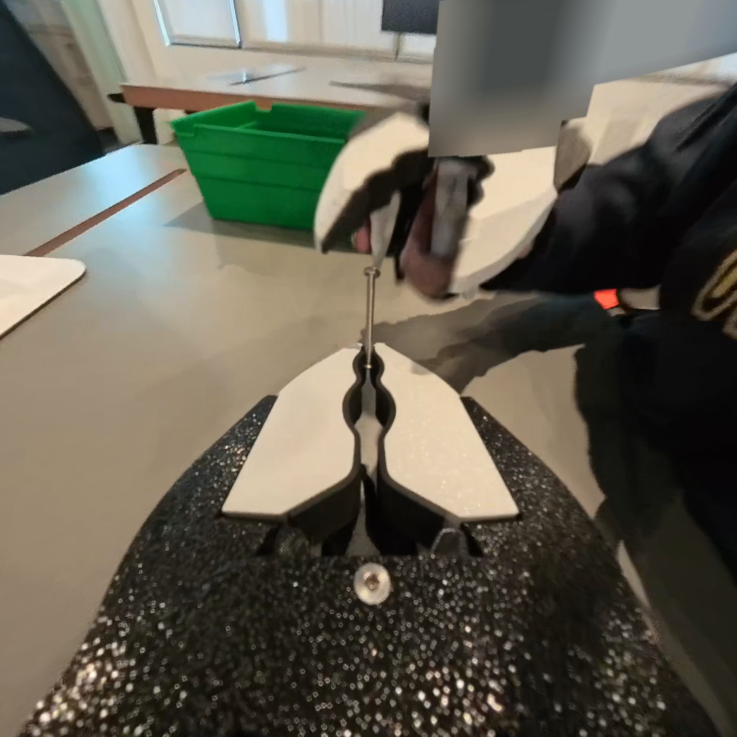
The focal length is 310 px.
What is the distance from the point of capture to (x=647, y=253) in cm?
23.0

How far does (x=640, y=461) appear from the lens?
19.3 centimetres

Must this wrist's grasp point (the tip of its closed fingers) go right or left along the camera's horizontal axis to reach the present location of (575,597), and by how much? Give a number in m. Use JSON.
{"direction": "right", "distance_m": 0.034}

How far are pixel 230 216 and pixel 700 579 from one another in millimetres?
521

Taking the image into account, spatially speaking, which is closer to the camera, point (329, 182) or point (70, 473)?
point (329, 182)

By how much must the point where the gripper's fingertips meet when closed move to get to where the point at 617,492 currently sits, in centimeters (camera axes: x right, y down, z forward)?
(14.3, 8.1, 3.4)

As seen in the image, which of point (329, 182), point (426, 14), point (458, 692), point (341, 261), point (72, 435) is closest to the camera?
point (458, 692)

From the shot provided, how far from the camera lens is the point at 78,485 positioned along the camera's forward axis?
0.540 ft

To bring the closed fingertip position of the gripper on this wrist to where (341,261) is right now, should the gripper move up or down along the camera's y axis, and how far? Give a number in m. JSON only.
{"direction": "up", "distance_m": 0.113}

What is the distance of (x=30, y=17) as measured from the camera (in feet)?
8.05

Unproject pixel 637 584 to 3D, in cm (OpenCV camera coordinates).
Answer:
(12.8, 10.2, 14.7)

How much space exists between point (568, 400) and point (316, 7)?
4284mm

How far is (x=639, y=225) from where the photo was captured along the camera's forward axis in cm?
22.1

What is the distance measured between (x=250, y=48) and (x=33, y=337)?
4.29m

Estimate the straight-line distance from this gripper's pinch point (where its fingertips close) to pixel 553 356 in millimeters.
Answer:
193

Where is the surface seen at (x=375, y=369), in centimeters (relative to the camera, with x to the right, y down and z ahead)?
(0.3, 0.1, 11.8)

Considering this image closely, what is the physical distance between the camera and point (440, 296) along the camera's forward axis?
0.668 ft

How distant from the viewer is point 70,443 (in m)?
0.18

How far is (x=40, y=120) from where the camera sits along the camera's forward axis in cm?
86.3

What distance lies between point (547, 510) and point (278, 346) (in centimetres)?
21.9

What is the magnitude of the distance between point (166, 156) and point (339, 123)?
15.26 inches

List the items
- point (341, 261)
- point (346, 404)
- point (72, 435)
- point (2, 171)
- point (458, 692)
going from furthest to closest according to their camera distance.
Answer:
point (2, 171)
point (341, 261)
point (72, 435)
point (346, 404)
point (458, 692)

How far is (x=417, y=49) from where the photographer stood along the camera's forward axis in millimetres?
2959

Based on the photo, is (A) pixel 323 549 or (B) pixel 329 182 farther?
(A) pixel 323 549

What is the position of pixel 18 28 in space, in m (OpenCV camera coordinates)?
(-0.940, -0.912, 0.830)

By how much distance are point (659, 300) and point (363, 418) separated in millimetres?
205

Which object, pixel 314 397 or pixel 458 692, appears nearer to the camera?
pixel 458 692
